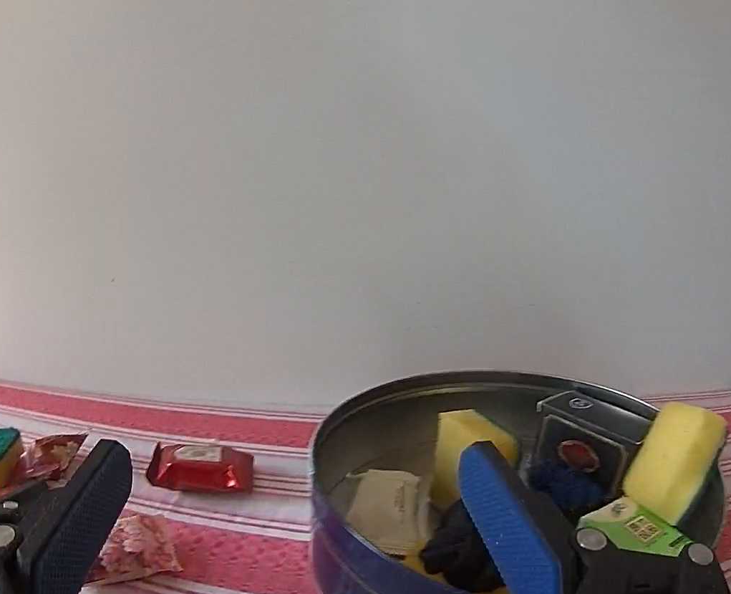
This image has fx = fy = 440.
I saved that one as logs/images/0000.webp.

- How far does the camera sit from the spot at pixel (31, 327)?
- 41.9 cm
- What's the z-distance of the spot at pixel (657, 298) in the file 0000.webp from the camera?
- 45.7 cm
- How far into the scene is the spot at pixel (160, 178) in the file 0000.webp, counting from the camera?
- 39.7 cm
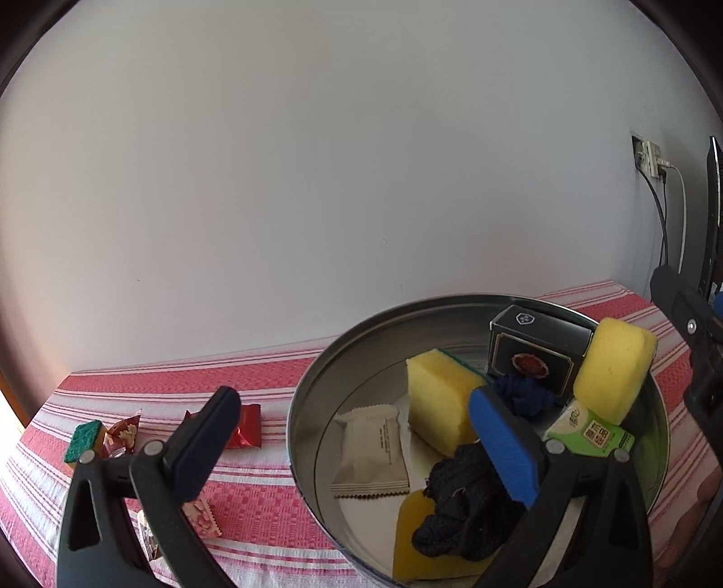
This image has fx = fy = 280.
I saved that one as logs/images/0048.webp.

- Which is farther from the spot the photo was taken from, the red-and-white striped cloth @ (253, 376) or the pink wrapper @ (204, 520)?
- the red-and-white striped cloth
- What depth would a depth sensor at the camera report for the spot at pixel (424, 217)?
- 31.1 cm
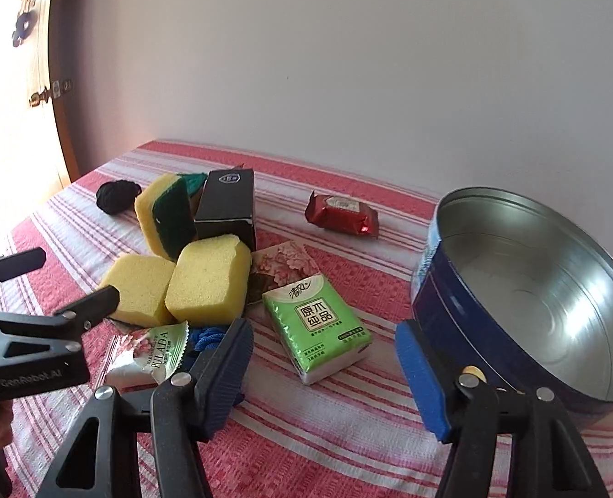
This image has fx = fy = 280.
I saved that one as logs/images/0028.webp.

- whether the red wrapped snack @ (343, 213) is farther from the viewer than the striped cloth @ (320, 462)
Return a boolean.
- true
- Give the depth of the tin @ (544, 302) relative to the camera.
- 20.3 cm
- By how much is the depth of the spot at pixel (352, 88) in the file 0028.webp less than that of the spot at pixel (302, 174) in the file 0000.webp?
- 9.0 cm
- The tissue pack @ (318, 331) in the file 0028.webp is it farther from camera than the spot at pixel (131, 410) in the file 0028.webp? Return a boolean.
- true
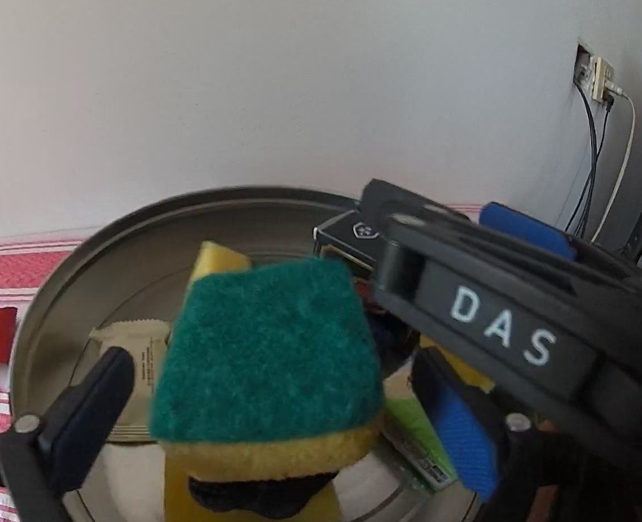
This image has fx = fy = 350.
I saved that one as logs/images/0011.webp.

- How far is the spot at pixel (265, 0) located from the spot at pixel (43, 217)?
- 28.6 cm
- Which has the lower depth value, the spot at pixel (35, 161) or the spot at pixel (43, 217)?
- the spot at pixel (35, 161)
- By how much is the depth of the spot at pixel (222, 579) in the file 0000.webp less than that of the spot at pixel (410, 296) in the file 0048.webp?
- 17.0 cm
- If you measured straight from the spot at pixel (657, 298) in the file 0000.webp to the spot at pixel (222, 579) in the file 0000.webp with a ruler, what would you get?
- 53.6 cm
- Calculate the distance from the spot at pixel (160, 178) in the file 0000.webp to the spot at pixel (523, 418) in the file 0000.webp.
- 40.9 cm
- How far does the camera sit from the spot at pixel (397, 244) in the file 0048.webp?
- 32.4 cm
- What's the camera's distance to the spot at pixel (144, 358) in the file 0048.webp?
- 38.4 cm
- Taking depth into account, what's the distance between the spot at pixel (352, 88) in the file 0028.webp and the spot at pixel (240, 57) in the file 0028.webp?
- 18.1 cm
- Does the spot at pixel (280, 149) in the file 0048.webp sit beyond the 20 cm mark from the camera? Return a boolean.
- true
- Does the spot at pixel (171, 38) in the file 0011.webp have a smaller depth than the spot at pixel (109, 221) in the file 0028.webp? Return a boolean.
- true
